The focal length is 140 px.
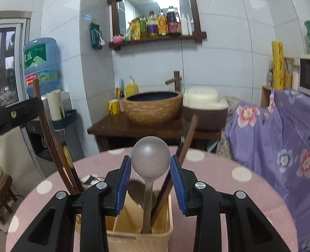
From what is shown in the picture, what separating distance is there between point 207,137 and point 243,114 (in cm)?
23.4

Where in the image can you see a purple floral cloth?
(285, 140)

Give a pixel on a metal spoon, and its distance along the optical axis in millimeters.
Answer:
(150,161), 117 millimeters

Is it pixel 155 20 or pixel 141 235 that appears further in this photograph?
pixel 155 20

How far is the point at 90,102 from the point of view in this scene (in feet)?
2.820

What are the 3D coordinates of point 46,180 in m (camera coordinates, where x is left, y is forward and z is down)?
(0.401, 0.374, 0.206)

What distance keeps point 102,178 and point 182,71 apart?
936mm

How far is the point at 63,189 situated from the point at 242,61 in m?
1.336

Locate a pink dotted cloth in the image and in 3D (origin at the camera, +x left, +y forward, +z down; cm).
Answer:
[258,191], at (-29.6, 28.5, 18.7)

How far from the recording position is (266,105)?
2.850ft

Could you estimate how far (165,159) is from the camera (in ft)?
0.400

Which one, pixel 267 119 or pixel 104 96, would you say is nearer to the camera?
pixel 267 119

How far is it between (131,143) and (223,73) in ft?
2.936

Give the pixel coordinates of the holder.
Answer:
[141, 246]

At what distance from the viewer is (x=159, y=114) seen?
0.742 m

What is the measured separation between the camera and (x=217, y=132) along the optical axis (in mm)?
654

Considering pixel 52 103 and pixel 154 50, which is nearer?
pixel 52 103

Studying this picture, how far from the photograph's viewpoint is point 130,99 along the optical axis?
3.070ft

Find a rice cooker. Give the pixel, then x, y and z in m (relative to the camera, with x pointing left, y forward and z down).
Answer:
[204, 107], at (-0.224, 0.595, -0.085)

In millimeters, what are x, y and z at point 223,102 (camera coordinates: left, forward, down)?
(-339, 620, -113)

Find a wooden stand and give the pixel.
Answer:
[150, 129]

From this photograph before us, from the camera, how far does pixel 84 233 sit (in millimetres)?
42

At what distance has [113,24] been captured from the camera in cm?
92.8
